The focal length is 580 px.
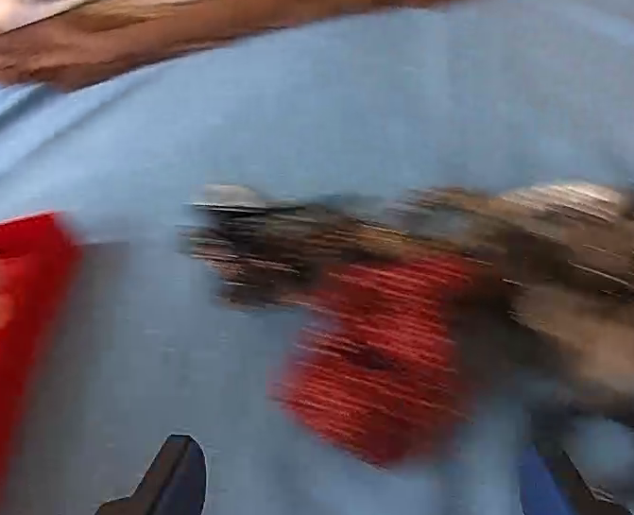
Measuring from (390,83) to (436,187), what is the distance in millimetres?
113

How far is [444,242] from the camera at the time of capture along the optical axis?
0.252 metres

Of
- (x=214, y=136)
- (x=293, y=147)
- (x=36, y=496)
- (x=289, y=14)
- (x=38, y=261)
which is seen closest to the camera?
(x=36, y=496)

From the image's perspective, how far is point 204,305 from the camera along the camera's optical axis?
307mm

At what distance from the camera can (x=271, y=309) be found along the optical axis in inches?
11.48

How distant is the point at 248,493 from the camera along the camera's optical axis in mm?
229

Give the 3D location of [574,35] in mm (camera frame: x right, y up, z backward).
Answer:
(180, 162, -364)

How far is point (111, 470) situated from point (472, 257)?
0.195 m

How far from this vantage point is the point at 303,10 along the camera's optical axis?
1.604 feet

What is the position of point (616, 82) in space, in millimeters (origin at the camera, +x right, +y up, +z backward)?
(185, 113, -318)

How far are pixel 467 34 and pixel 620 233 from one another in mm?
257

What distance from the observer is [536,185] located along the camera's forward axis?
0.943ft

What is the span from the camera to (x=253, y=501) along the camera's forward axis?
0.743 feet

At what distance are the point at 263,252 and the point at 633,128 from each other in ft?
0.714

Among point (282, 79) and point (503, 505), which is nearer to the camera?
point (503, 505)

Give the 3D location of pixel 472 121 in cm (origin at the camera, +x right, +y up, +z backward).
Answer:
(9.3, 8.3, -33.4)

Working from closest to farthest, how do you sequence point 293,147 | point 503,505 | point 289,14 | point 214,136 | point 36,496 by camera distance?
1. point 503,505
2. point 36,496
3. point 293,147
4. point 214,136
5. point 289,14

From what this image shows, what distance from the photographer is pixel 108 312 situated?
328mm

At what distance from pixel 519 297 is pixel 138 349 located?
0.199 metres

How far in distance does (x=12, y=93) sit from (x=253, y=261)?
1.552ft

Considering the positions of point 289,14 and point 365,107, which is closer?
point 365,107

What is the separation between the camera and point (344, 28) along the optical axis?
1.515 ft

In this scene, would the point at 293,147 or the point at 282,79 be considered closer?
the point at 293,147
